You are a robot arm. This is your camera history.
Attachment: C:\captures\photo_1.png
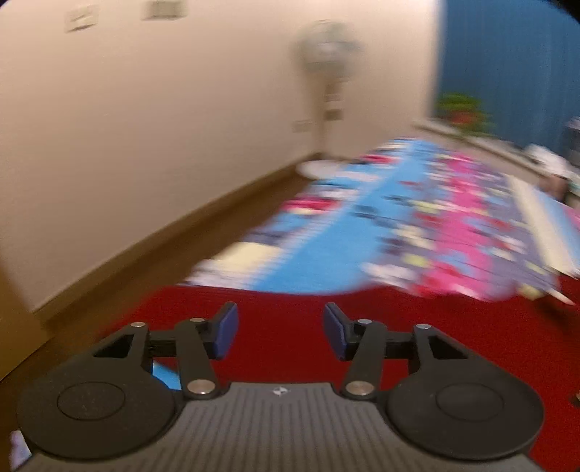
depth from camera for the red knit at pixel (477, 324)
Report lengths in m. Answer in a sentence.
I'd estimate 0.28 metres.
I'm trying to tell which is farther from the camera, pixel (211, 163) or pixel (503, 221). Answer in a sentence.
Pixel (211, 163) lies farther out.
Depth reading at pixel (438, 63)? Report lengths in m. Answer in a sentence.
That's 1.63 metres.
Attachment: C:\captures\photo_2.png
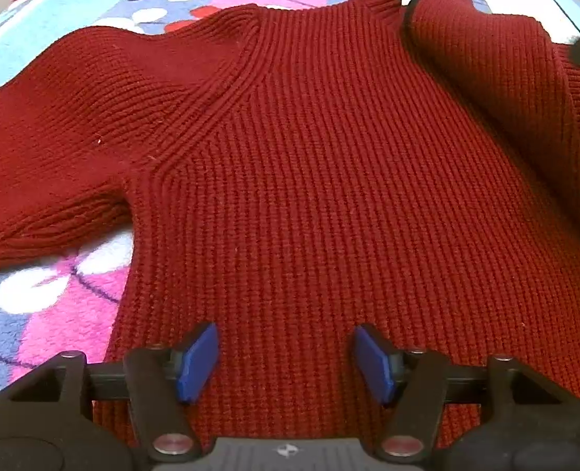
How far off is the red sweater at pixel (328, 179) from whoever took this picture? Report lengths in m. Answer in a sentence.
The red sweater at pixel (328, 179) sits about 0.19 metres away.
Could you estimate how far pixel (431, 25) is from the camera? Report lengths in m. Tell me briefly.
Looks like 0.23 metres.
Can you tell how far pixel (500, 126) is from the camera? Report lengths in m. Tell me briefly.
About 0.22 metres.
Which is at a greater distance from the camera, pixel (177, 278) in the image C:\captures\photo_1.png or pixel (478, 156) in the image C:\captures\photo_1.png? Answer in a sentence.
I'd go with pixel (478, 156) in the image C:\captures\photo_1.png.
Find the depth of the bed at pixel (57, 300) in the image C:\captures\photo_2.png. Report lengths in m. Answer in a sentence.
It's about 0.16 metres away.
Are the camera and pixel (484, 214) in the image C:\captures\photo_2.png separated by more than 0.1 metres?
Yes.
